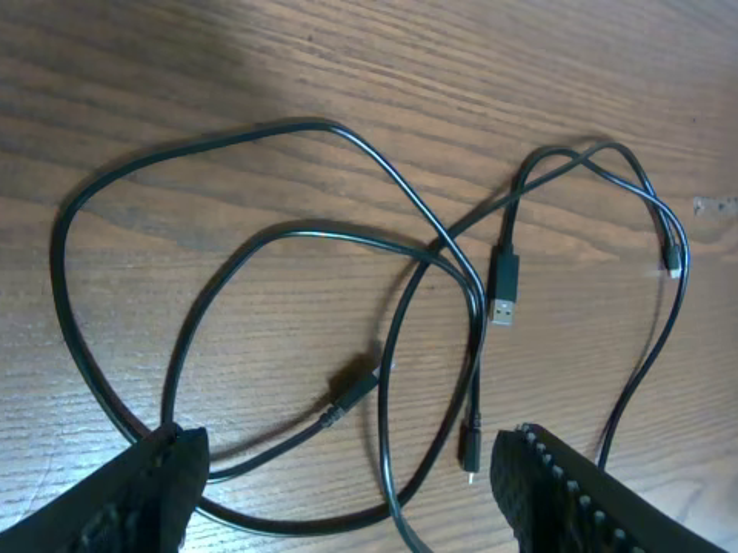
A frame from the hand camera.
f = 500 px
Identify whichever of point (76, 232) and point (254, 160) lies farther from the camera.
point (254, 160)

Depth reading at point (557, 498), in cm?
7.6 cm

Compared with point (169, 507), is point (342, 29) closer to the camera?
no

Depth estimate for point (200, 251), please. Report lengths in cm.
20.1 cm

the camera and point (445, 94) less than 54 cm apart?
yes

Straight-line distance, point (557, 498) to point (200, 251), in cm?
16.5 cm

